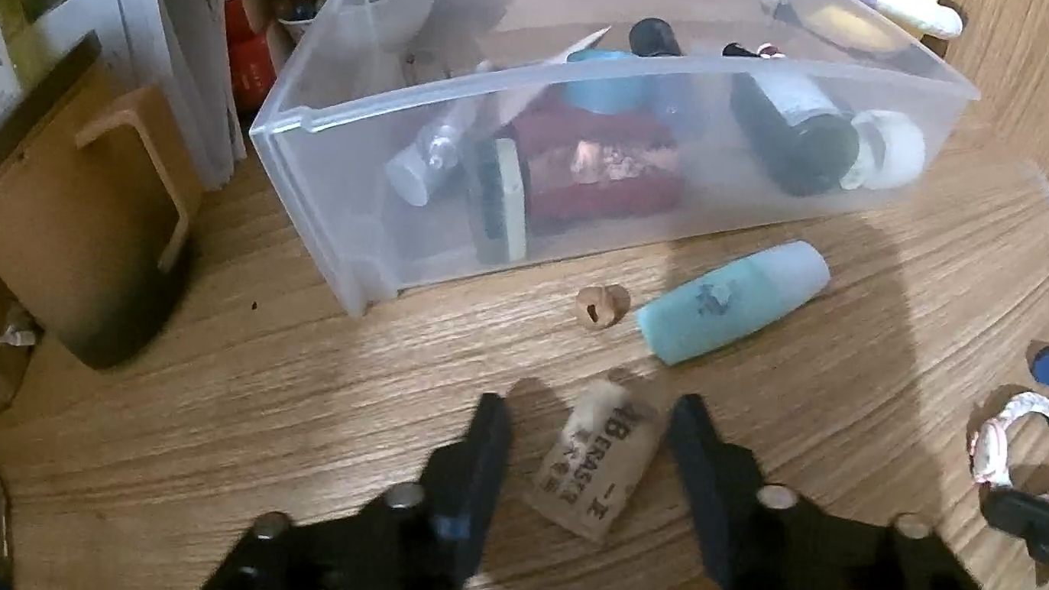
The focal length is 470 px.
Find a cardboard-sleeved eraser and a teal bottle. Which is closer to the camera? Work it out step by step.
Cardboard-sleeved eraser: pixel (593, 468), depth ≈ 10.9 cm
Teal bottle: pixel (735, 299), depth ≈ 14.2 cm
Compare the depths: 10.9 < 14.2
Closer: cardboard-sleeved eraser
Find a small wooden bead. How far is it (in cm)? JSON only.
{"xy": [603, 307], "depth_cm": 14.7}
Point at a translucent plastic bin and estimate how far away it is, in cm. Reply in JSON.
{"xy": [471, 85], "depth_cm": 9.7}
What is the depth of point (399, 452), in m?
0.12
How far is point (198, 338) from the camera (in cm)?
13.5
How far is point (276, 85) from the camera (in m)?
0.10
